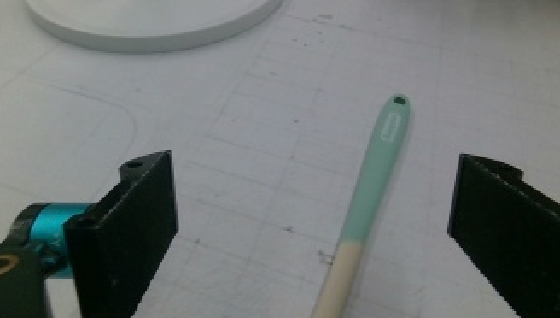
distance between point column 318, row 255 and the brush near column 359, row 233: 0.022 m
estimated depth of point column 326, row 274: 0.154 m
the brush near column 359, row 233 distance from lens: 0.167 m
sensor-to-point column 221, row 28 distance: 0.254 m
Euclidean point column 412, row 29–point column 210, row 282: 0.237 m
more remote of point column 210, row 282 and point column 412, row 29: Point column 412, row 29
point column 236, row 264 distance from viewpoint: 0.155 m
